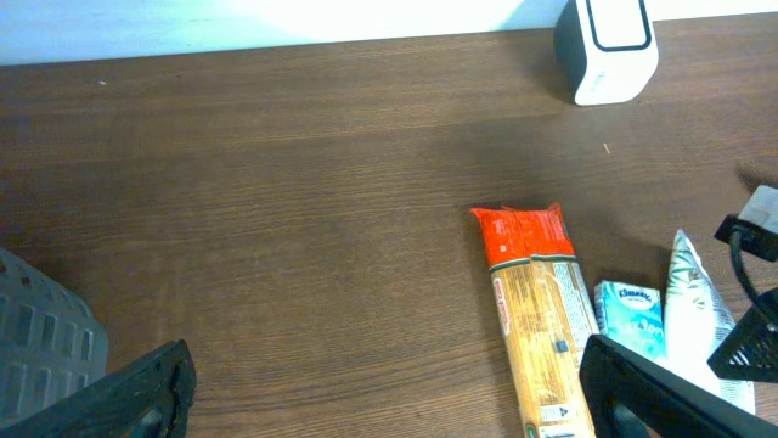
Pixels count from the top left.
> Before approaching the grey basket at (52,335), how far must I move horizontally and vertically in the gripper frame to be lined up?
0.216m to the left, then 0.104m down
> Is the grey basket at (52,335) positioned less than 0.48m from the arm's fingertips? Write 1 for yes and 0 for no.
1
